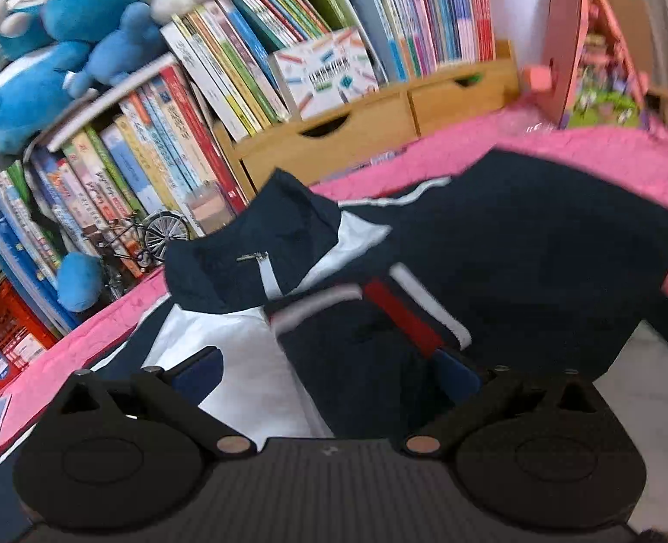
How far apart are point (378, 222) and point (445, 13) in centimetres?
39.4

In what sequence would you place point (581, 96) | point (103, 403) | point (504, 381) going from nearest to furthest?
point (103, 403), point (504, 381), point (581, 96)

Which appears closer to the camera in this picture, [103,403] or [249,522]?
[249,522]

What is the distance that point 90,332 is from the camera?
313mm

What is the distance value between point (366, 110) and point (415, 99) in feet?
0.232

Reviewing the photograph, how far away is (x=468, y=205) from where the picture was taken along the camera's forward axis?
23.9 centimetres

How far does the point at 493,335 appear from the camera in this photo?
154mm

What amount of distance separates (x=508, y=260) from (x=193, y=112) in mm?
337

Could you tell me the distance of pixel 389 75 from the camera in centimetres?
38.9

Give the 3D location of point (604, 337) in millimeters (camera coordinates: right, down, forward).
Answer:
(147, 36, 126)

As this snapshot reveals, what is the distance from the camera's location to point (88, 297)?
1.033 feet

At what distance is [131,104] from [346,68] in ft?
0.869

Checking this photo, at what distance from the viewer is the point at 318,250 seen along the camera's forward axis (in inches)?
10.45

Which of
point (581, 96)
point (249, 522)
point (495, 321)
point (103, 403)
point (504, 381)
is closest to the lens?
point (249, 522)

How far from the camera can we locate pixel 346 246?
0.252 m

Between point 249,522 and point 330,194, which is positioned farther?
point 330,194

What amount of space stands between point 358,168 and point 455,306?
260 mm

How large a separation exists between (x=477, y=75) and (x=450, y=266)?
0.377m

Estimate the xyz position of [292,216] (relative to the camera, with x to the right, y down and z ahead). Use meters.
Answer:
(-0.039, -0.052, 0.305)

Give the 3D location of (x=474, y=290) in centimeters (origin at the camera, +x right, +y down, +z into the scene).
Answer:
(8.3, 1.1, 17.9)

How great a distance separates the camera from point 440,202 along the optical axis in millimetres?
254

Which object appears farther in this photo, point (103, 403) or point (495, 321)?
point (495, 321)

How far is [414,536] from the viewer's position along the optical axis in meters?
0.035
